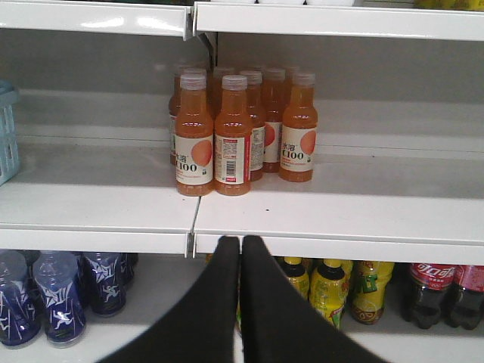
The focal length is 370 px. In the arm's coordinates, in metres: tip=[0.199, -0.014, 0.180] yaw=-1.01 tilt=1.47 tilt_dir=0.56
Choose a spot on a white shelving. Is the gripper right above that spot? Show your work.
White shelving: at (215, 17)
Going straight down, the gripper lands: below the picture
Gap right in the picture ≈ -0.028 m
Gap up in the picture ≈ 0.353 m
Picture right, in the arm's axes = (cos(yaw), sin(yaw)) = (cos(-1.01), sin(-1.01)) = (0.532, -0.847)
Picture up, in the arm's axes = (-sin(yaw), cos(yaw)) = (0.847, 0.532)
Move = gap right * picture right + gap up * picture up = -0.028 * (0.532, -0.847) + 0.353 * (0.847, 0.532) = (0.284, 0.212) m
Goal = tip + move = (0.199, -0.014) + (0.284, 0.212) = (0.483, 0.198) m
Distance to move = sqrt(0.284^2 + 0.212^2) = 0.354 m
Lined up (within 0.02 m)? 0.354 >= 0.02, so no
